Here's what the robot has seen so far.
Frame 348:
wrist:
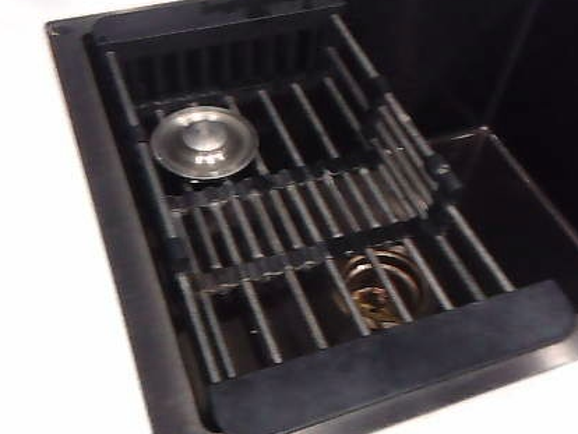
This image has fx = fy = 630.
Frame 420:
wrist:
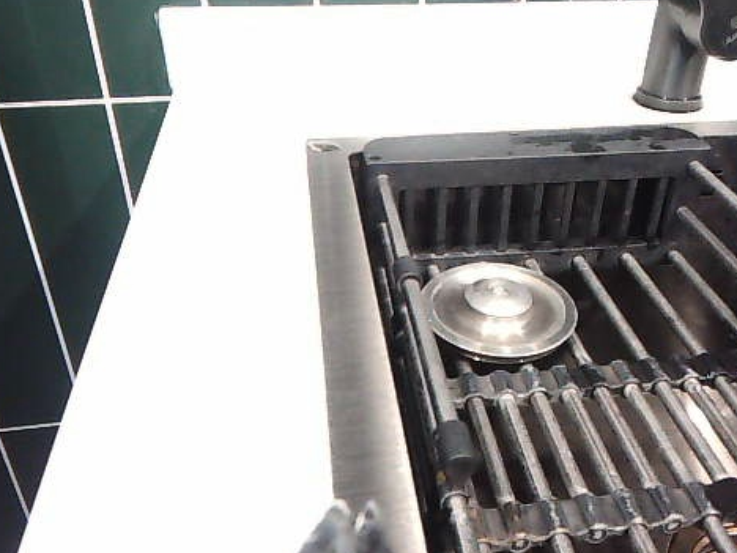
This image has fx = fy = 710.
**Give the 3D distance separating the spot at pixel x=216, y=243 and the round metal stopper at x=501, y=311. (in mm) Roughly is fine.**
Approx. 151 millimetres

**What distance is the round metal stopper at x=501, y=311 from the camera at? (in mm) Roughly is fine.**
Approx. 378 millimetres

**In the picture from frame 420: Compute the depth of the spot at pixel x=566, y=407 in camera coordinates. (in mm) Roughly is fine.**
Approx. 346 millimetres

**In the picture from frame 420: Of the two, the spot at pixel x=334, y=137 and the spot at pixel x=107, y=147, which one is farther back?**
The spot at pixel x=107, y=147

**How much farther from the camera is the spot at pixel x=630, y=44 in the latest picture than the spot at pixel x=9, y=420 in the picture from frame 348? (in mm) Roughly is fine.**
237 millimetres

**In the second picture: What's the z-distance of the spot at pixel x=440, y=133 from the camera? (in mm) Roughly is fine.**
Approx. 467 millimetres

